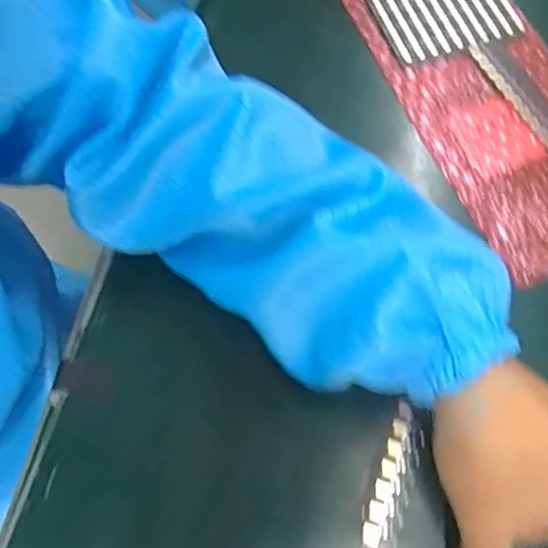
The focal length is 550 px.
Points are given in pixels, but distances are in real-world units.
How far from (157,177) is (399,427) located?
0.171m

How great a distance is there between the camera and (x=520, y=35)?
0.366 m

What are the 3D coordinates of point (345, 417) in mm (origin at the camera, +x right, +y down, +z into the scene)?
(40, 78, 298)

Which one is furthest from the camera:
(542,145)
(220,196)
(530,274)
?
(542,145)

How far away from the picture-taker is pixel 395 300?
0.656 feet

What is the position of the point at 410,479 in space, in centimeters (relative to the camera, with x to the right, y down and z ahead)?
(6.8, 10.1, 26.5)

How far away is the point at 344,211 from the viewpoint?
0.221 m

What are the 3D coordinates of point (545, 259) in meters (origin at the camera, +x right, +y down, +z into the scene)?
(0.157, -0.008, 0.298)

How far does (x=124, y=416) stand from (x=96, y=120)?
0.164 meters

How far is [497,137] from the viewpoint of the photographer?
0.335 metres

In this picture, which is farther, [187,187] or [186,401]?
[186,401]

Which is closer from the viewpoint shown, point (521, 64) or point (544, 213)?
point (544, 213)

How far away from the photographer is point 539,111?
33.9 centimetres

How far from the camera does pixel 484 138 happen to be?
336 mm

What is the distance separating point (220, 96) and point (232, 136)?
22 millimetres

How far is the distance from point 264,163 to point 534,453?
164 mm

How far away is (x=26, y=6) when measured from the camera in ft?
0.773

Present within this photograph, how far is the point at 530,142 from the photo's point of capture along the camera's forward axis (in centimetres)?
33.0

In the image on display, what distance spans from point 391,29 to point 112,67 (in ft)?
0.720

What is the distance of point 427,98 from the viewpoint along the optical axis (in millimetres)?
356

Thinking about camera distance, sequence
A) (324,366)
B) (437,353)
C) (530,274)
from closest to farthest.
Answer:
(437,353), (324,366), (530,274)

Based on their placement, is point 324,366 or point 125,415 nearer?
point 324,366
